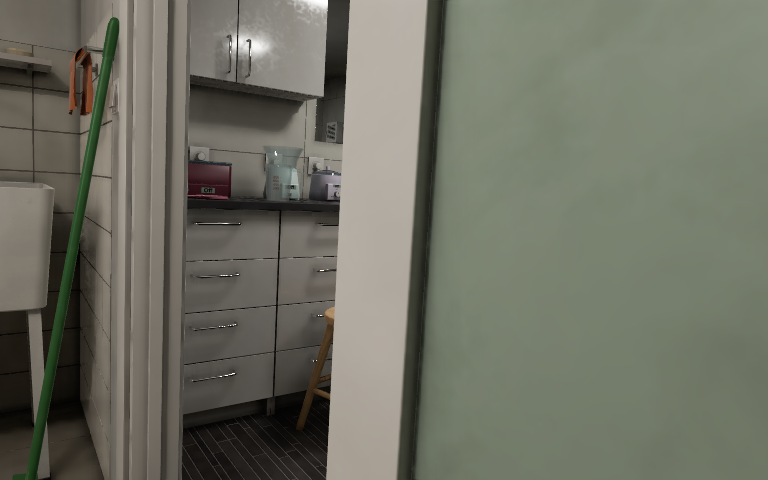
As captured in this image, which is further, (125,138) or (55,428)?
(55,428)

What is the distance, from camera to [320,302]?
2119 mm

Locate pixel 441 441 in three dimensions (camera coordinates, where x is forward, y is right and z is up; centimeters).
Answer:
(33.7, 3.7, -12.9)

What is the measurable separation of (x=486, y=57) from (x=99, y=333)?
5.464ft

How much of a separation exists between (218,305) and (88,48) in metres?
0.920

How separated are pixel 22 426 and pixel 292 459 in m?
0.986

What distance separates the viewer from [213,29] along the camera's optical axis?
203.6cm

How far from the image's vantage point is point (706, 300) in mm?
208

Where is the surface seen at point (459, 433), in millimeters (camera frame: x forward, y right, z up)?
(324, 46, -119)

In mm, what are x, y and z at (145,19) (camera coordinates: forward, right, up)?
(1132, -514, 475)

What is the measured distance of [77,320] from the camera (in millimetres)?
2059

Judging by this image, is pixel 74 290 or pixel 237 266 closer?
pixel 237 266

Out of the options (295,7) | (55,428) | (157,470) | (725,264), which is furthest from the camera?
(295,7)

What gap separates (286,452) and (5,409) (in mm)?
1093

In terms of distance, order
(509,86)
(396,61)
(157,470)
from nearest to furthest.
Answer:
1. (509,86)
2. (396,61)
3. (157,470)

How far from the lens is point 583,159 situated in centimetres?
25.2

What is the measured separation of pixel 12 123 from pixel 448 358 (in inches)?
83.14

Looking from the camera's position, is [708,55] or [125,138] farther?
[125,138]

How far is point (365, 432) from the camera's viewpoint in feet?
1.263

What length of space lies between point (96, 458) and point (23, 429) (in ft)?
1.243

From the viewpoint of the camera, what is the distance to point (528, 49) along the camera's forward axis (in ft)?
0.911

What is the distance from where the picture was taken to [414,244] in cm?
34.0

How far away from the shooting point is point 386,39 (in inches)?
14.10
